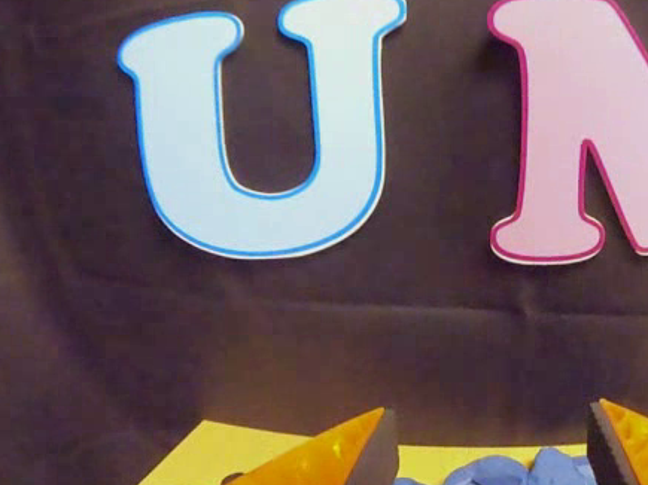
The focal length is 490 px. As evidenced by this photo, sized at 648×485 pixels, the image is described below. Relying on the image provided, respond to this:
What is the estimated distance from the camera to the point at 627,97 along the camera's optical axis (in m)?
0.372

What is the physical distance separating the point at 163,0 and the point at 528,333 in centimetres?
63.5

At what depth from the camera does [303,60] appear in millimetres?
475

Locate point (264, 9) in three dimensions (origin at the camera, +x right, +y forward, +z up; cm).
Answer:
(-8.6, 46.9, 28.3)

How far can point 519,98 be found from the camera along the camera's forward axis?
0.414 m

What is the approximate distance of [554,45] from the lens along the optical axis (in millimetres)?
381

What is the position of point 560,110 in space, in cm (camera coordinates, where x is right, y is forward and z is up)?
(22.0, 40.0, 14.8)

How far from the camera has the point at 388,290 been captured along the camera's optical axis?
20.82 inches

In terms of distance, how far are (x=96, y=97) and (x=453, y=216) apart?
487 mm

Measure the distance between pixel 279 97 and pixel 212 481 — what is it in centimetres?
58.0

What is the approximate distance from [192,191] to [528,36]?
0.408 meters

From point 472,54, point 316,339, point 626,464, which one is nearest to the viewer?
point 626,464

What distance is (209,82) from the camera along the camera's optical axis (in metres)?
0.507

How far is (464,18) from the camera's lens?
411mm

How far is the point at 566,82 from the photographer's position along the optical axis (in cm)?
38.9

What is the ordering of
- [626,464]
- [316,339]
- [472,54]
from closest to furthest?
[626,464]
[472,54]
[316,339]

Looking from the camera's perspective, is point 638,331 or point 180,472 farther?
point 180,472

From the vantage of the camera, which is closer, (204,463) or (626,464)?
(626,464)

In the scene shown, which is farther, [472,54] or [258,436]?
[258,436]

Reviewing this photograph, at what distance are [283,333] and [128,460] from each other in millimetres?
477

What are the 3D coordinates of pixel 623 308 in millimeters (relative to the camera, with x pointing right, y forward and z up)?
(330, 452, -88)

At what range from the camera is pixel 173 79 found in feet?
1.692

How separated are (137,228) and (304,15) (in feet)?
1.152
